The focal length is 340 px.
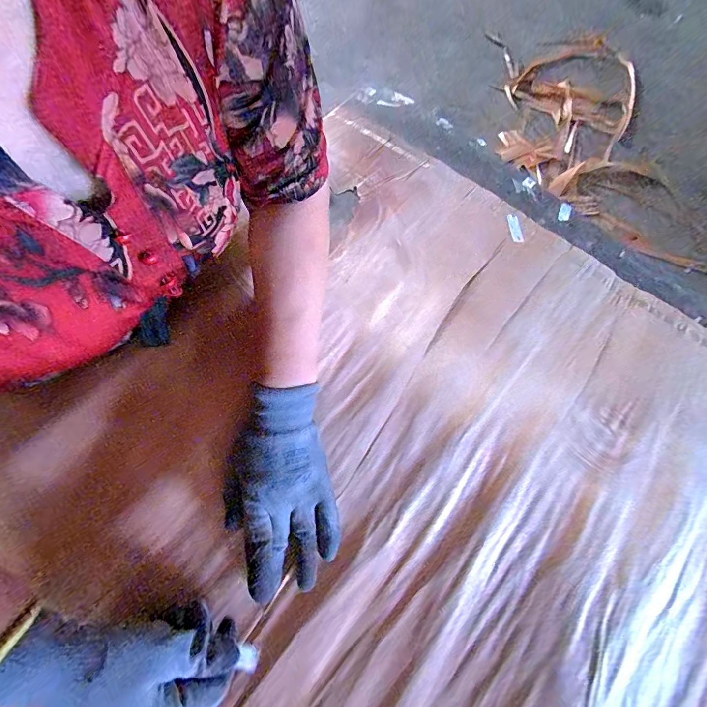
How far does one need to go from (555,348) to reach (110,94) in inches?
16.60

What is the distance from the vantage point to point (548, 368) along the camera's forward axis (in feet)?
1.229

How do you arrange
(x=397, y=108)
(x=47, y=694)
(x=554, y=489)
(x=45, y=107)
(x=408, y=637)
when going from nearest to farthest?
(x=45, y=107)
(x=47, y=694)
(x=408, y=637)
(x=554, y=489)
(x=397, y=108)

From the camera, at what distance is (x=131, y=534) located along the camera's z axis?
11.93 inches

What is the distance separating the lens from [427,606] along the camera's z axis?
0.300 m

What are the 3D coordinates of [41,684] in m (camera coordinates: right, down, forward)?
(-0.183, 0.194, 0.202)

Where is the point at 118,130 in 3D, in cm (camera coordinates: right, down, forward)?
(-12.1, -11.4, 17.6)

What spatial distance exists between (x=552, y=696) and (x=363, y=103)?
70.1cm

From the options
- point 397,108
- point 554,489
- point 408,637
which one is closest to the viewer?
point 408,637

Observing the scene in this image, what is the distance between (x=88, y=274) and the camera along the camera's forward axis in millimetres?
207

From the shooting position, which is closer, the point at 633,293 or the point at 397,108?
the point at 633,293

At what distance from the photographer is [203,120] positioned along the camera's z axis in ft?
0.681

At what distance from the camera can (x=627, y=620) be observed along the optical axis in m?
0.298

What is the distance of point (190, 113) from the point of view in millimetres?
198

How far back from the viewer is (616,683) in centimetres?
28.5

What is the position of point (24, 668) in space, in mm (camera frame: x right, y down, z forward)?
(-190, 182, 199)

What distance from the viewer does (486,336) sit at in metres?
0.388

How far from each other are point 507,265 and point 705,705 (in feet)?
1.418

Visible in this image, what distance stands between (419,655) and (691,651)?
0.773 ft

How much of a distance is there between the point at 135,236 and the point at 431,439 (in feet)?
0.974

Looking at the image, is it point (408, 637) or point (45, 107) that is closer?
point (45, 107)

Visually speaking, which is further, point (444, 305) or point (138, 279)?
point (444, 305)

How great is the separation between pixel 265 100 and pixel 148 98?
0.077 m
